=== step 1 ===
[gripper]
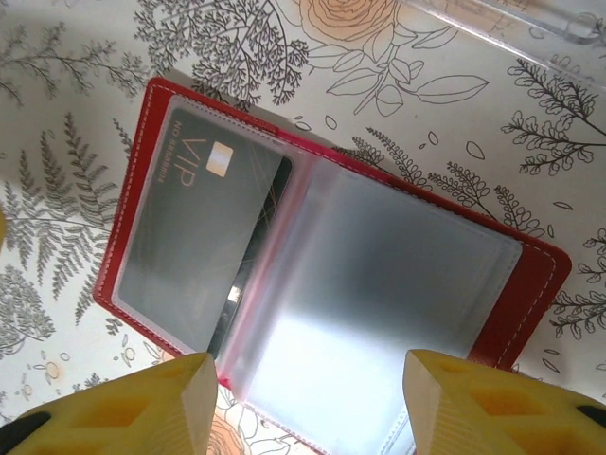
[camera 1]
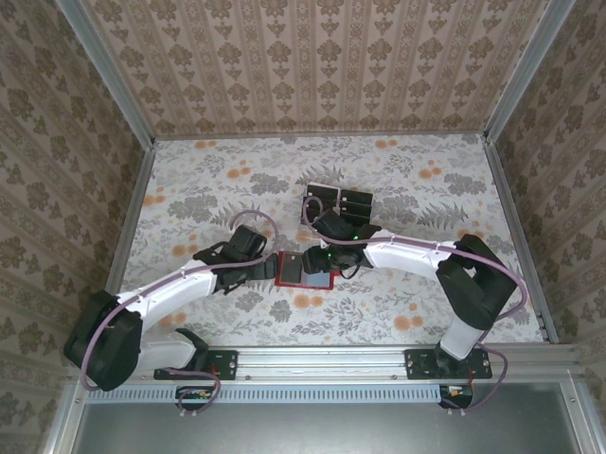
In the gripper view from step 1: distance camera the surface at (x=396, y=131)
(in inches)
4.8 in
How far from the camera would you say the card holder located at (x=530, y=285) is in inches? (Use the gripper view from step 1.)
4.4 in
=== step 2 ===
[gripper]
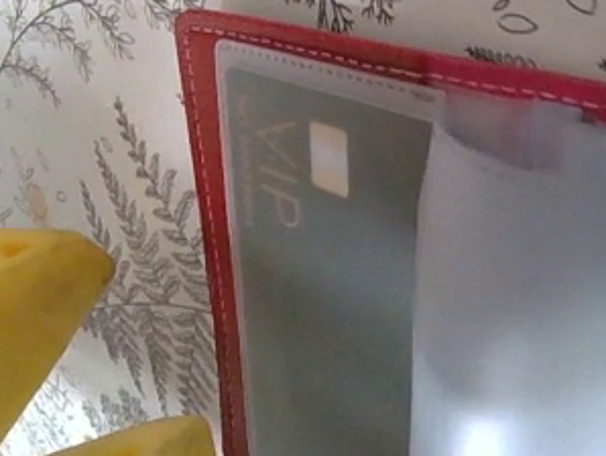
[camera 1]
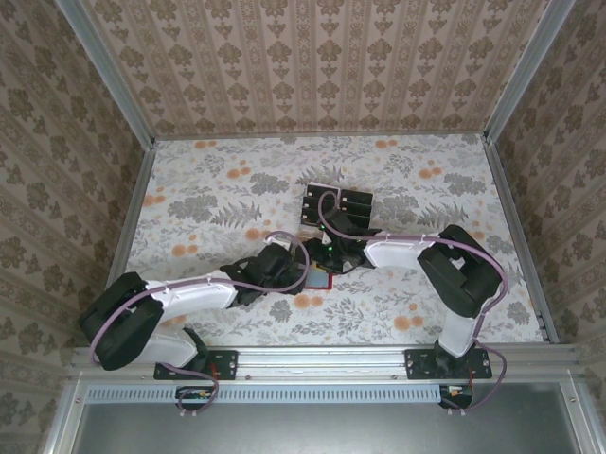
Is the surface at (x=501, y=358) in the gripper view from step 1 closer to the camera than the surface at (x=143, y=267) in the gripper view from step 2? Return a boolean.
true
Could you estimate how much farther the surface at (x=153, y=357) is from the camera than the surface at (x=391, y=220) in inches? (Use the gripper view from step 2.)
4.0 in
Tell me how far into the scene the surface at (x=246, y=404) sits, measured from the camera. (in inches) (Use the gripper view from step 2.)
7.1 in
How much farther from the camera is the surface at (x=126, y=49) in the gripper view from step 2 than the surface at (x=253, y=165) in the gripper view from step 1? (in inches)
2.0 in
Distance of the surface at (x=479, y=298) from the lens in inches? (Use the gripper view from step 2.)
4.1 in
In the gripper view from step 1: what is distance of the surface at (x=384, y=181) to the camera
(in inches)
4.8 in
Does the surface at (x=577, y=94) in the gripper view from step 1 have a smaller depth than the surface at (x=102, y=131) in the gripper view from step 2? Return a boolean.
true
